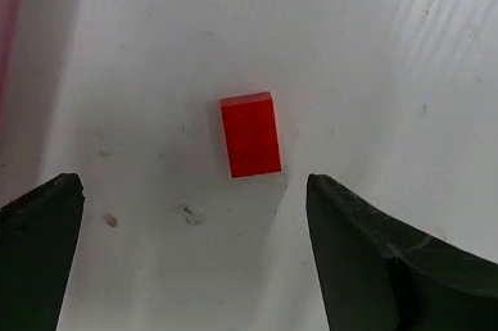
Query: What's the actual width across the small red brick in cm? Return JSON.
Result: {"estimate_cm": 1.6}
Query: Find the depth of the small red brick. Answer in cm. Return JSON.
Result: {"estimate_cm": 15.5}
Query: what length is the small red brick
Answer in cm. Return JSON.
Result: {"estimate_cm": 2.5}
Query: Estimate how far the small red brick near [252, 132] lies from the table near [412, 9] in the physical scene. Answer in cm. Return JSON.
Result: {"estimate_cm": 6.0}
